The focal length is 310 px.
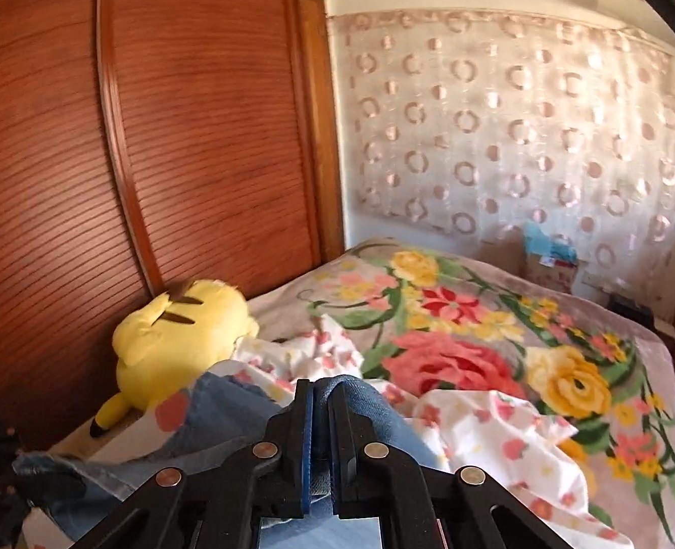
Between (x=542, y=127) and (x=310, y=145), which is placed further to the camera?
(x=542, y=127)

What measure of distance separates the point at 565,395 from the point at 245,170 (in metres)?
1.12

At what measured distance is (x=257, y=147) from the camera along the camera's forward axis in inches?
36.10

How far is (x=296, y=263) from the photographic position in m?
1.20

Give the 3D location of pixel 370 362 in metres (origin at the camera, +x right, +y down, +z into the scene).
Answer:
(0.084, 0.221, 0.769)

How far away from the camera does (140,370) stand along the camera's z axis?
1.611ft

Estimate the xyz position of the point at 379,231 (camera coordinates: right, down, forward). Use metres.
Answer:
(0.302, -0.308, 2.215)

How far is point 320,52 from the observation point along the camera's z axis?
1.66 m

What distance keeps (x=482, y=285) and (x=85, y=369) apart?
52.02 inches

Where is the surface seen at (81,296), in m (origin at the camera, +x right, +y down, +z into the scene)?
(-0.629, 0.033, 0.577)

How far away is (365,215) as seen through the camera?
7.302 feet

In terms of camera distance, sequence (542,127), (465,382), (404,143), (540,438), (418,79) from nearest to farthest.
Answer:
(540,438), (465,382), (542,127), (418,79), (404,143)

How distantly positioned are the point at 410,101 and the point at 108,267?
1.77 metres

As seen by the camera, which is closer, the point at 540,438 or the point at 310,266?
the point at 540,438

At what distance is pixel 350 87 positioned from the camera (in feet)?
5.92

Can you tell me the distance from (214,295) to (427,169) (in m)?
1.55

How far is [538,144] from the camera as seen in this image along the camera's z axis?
1.34m

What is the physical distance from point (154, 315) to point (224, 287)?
19.4 centimetres

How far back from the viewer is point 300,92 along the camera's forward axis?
3.244ft

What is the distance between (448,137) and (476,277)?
97.2 centimetres

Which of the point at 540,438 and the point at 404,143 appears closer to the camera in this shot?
the point at 540,438

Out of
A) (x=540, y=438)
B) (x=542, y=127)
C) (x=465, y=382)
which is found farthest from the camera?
(x=542, y=127)

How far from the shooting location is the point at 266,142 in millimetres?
939
